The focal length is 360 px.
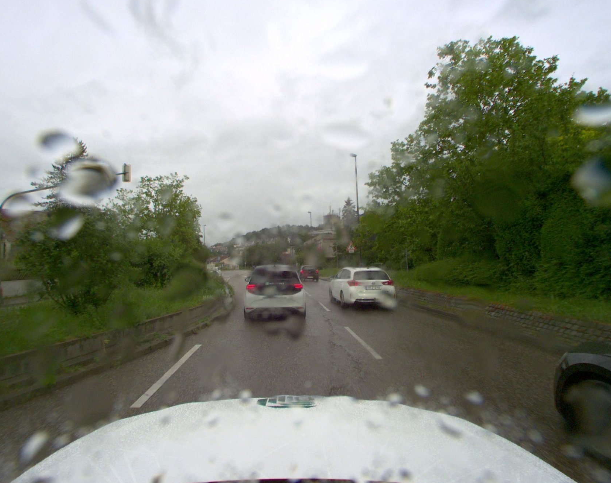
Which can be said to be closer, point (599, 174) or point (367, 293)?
point (599, 174)

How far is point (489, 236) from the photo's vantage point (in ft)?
43.7

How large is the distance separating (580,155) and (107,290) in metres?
11.8

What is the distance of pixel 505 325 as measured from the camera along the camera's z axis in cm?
820

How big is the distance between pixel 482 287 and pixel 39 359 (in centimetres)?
1312

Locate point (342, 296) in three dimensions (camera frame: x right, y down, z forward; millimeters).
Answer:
(1251, 1923, 12589)

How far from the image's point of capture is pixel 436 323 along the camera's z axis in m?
9.18

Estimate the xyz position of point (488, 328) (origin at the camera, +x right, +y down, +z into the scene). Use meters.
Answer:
(4.21, 2.02, 8.46)

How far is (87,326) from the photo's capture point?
570cm

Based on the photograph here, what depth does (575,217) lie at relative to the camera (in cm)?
940

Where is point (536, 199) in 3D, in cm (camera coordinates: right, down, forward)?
(676, -118, 1111)

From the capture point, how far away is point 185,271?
41.7 ft

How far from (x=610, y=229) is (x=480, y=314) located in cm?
323

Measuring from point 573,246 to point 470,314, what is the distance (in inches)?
111

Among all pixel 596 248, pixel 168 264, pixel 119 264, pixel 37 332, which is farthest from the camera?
pixel 168 264

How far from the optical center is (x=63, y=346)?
4.75 m

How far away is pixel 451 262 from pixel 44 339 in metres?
14.7

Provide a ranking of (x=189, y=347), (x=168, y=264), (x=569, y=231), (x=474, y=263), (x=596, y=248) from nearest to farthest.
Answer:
(x=189, y=347), (x=596, y=248), (x=569, y=231), (x=168, y=264), (x=474, y=263)

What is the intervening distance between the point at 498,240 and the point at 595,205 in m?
3.51

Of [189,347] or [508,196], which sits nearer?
[189,347]

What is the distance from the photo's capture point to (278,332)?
8089 millimetres

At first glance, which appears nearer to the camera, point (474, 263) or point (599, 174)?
point (599, 174)

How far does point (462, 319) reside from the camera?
9.75m
